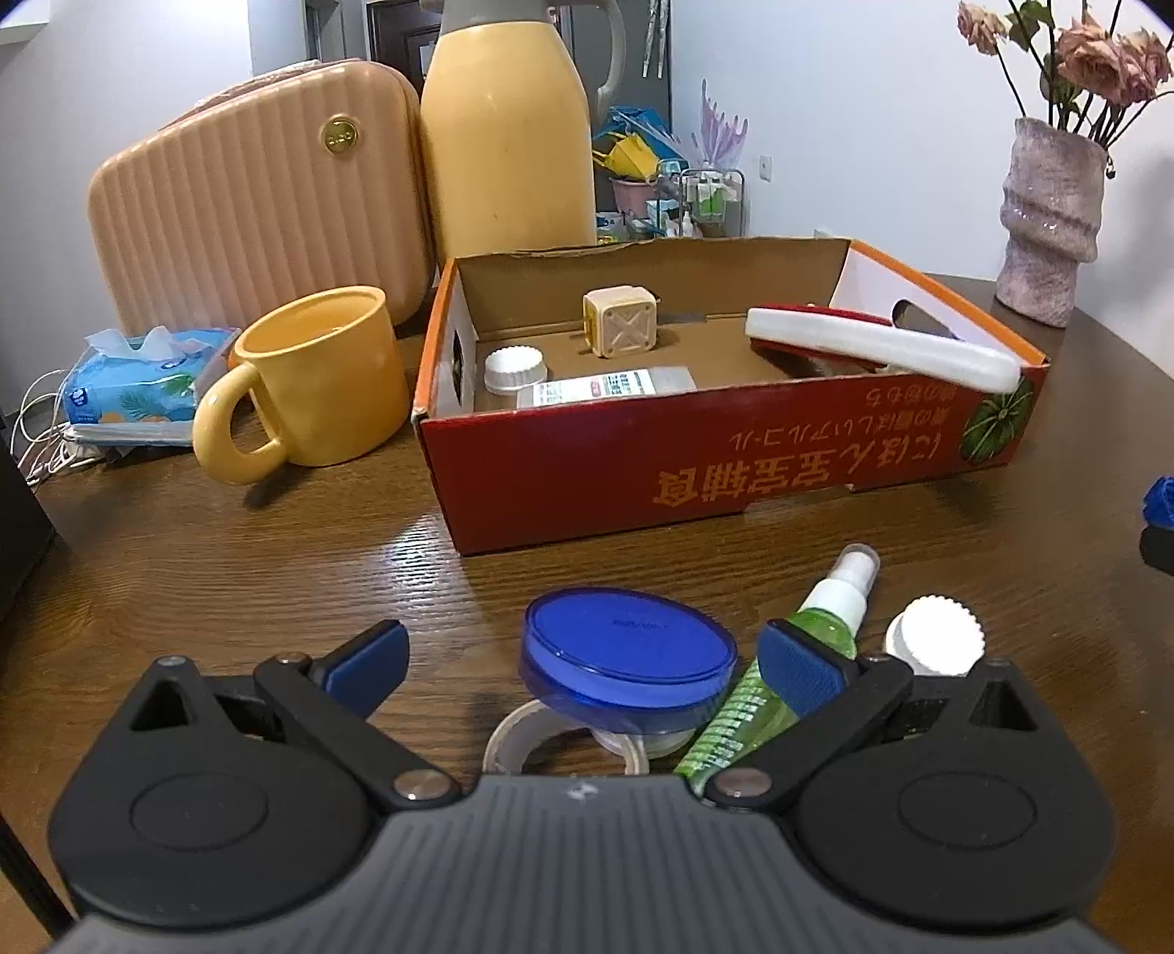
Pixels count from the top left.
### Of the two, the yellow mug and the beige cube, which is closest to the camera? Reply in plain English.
Going with the yellow mug.

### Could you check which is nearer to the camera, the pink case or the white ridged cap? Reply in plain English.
The closer one is the white ridged cap.

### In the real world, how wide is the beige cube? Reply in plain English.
Looks like 1.9 inches.

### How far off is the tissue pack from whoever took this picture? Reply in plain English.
11.0 inches, roughly.

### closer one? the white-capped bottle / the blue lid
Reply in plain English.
The blue lid is nearer.

